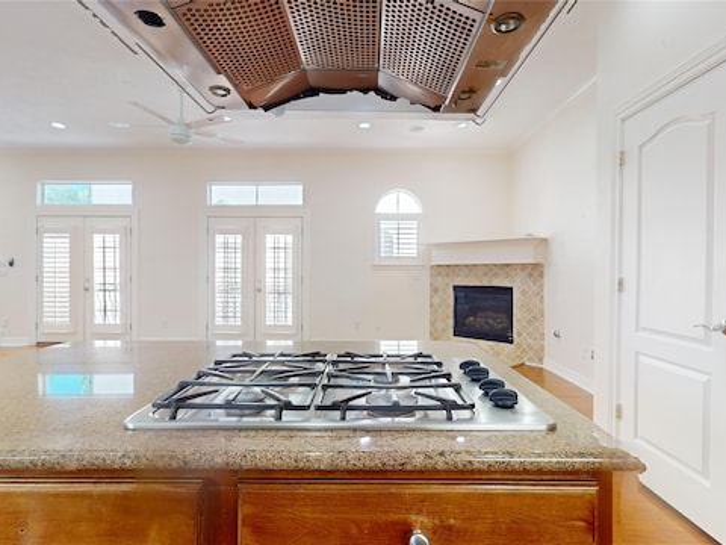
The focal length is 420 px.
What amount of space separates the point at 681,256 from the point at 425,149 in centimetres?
423

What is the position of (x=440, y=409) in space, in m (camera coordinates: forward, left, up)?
(0.76, -0.14, -0.25)

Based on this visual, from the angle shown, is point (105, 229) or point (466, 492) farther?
point (105, 229)

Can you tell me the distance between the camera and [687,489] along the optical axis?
6.29 ft

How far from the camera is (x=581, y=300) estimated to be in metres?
4.16

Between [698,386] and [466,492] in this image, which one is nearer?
[466,492]

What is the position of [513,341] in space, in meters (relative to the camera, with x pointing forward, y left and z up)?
(5.18, -1.84, -0.84)

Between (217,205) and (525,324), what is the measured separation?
4434 mm

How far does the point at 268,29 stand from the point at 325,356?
882 mm

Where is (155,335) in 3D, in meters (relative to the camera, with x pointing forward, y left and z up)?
(6.02, 2.97, -0.90)

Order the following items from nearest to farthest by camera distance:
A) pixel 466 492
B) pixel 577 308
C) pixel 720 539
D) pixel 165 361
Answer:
1. pixel 466 492
2. pixel 165 361
3. pixel 720 539
4. pixel 577 308

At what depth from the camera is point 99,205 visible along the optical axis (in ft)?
19.7

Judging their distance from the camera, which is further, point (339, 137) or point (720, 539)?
point (339, 137)

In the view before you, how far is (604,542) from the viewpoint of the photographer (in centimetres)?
65

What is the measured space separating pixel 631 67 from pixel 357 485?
8.69 feet

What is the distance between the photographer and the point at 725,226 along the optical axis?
1741mm

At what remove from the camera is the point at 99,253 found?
601cm

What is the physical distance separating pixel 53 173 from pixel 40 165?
226mm

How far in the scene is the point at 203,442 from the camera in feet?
2.19

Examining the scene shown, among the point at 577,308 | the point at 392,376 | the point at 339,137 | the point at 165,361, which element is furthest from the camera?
the point at 339,137

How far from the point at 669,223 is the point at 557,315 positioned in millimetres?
2820

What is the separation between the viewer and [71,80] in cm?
383

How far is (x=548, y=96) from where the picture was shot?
4.10m
